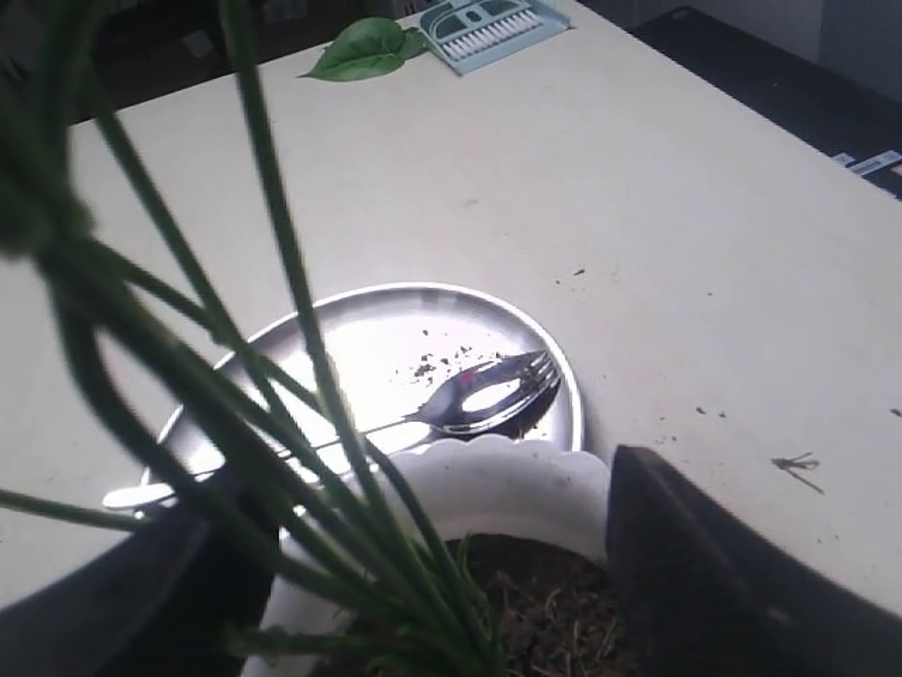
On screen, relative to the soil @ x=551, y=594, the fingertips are higher.
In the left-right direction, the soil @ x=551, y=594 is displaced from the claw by 2.9 cm right.
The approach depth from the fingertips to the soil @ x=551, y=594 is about 5.1 cm.
